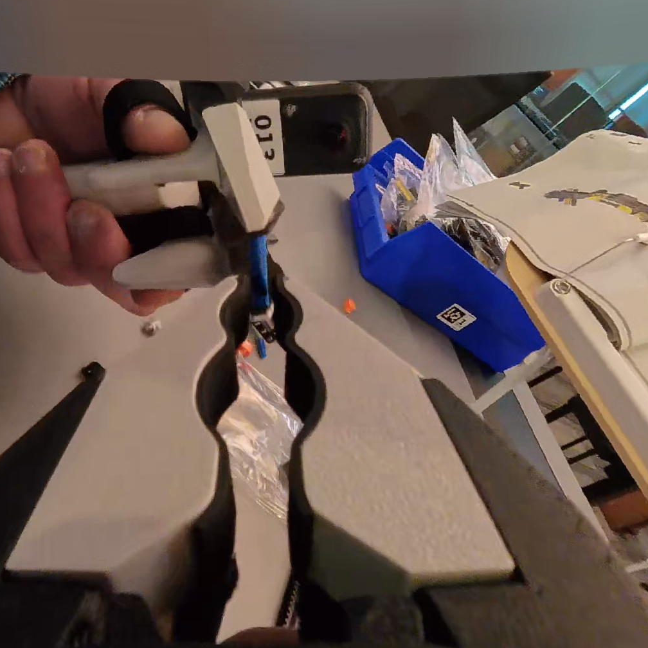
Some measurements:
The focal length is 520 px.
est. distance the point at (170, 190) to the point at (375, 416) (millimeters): 155
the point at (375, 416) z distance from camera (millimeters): 88
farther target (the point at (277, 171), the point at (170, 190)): point at (277, 171)
